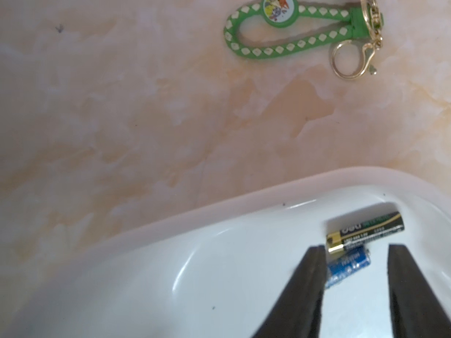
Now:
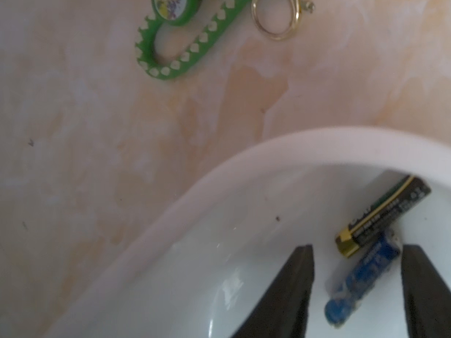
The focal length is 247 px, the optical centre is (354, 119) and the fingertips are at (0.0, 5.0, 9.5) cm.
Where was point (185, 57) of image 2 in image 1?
[268, 52]
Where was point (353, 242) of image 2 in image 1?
[340, 245]
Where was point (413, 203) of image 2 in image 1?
[390, 234]
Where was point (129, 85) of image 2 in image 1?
[199, 39]
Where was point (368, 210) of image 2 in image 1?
[359, 226]
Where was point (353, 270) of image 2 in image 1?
[329, 264]
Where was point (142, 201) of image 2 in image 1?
[158, 137]
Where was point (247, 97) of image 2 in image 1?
[298, 103]
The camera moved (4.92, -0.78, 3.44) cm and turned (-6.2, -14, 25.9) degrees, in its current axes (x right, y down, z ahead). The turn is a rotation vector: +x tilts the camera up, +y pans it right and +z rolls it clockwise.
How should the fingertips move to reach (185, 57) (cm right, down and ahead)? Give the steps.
In image 1: (268, 52)
Lens distortion: small
Without the rotation = (268, 52) rotated by (6.2, 14, -25.9) degrees = (303, 59)
Parallax in x = 303 - 185 = 118 px
Pixels from centre = 303 - 354 = -51 px
Depth = (focal length × move right - pixels from centre × move ahead) / parallax = (247 × 4.92 - (-51) × 3.44) / 118 = (1215.24 - (-175.44)) / 118 = 1390.68 / 118 = 11.8 cm
Right of the camera ≈ -8.1 cm
Down from the camera ≈ -2.8 cm
From the fingertips = (right, down, depth) - fingertips = (-8.1, -2.8, 11.8) - (0.0, 5.0, 9.5) = (-8.1, -7.8, 2.3) cm
Would the fingertips close on that exact spot? no
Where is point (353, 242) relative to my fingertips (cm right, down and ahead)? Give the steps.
In image 1: (340, 245)
Lens distortion: small
Without the rotation = (340, 245) rotated by (6.2, 14, -25.9) degrees = (449, 198)
Parallax in x = 449 - 353 = 96 px
Pixels from centre = 449 - 354 = 95 px
Depth = (focal length × move right - pixels from centre × move ahead) / parallax = (247 × 4.92 - 95 × 3.44) / 96 = (1215.24 - 326.8) / 96 = 888.44 / 96 = 9.3 cm
Right of the camera ≈ 0.0 cm
Down from the camera ≈ 4.3 cm
From the fingertips = (right, down, depth) - fingertips = (0.0, 4.3, 9.3) - (0.0, 5.0, 9.5) = (0.0, -0.7, -0.2) cm
Would the fingertips close on that exact spot? yes
